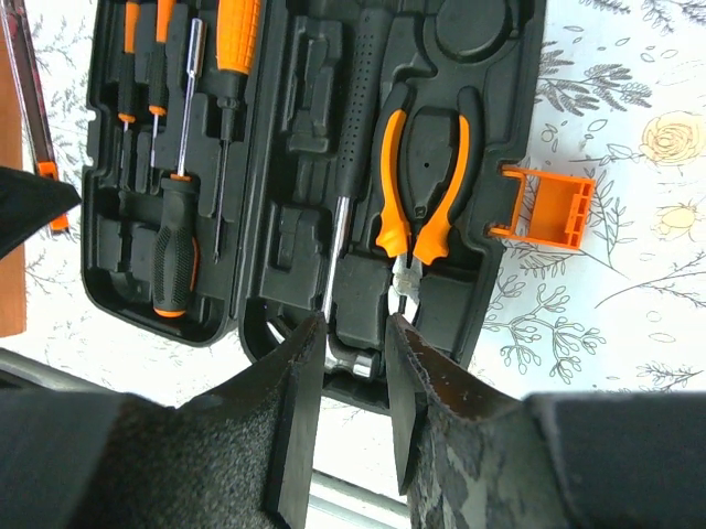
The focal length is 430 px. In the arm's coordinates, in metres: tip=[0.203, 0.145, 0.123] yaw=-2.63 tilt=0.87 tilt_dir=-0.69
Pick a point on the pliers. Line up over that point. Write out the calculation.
Pliers: pixel (393, 239)
Where the gripper would land: (424, 291)
Offset right in the image ≈ -0.017 m
Offset up in the image ≈ 0.028 m
Image right, in the arm's axes = (cos(yaw), sin(yaw)) = (cos(-2.63), sin(-2.63)) = (-0.872, -0.490)
Image up, in the arm's axes = (-sin(yaw), cos(yaw)) = (0.490, -0.872)
Move = offset right × image right + offset up × image up = -0.017 × (-0.872, -0.490) + 0.028 × (0.490, -0.872) = (0.029, -0.016) m
Target = tip + move = (0.203, 0.145) + (0.029, -0.016) = (0.232, 0.129) m
Length of the move = √(0.029² + (-0.016)²) = 0.033 m
Lined up before the move (within 0.02 m)? 0.033 ≥ 0.02, so no
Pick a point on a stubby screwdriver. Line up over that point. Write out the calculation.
Stubby screwdriver: pixel (174, 263)
Where the gripper would land: (424, 291)
Offset right in the image ≈ -0.169 m
Offset up in the image ≈ 0.011 m
Image right, in the arm's axes = (cos(yaw), sin(yaw)) = (cos(-2.63), sin(-2.63)) = (-0.872, -0.490)
Image up, in the arm's axes = (-sin(yaw), cos(yaw)) = (0.490, -0.872)
Move = offset right × image right + offset up × image up = -0.169 × (-0.872, -0.490) + 0.011 × (0.490, -0.872) = (0.153, 0.073) m
Target = tip + move = (0.203, 0.145) + (0.153, 0.073) = (0.356, 0.218) m
Length of the move = √(0.153² + 0.073²) = 0.170 m
Lined up before the move (within 0.02 m)? 0.170 ≥ 0.02, so no
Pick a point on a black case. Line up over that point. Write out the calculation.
Black case: pixel (449, 44)
Where the gripper would land: (424, 291)
Offset right in the image ≈ 0.012 m
Offset up in the image ≈ 0.129 m
Image right, in the arm's axes = (cos(yaw), sin(yaw)) = (cos(-2.63), sin(-2.63)) = (-0.872, -0.490)
Image up, in the arm's axes = (-sin(yaw), cos(yaw)) = (0.490, -0.872)
Move = offset right × image right + offset up × image up = 0.012 × (-0.872, -0.490) + 0.129 × (0.490, -0.872) = (0.053, -0.118) m
Target = tip + move = (0.203, 0.145) + (0.053, -0.118) = (0.256, 0.027) m
Length of the move = √(0.053² + (-0.118)²) = 0.129 m
Lined up before the move (within 0.02 m)? 0.129 ≥ 0.02, so no
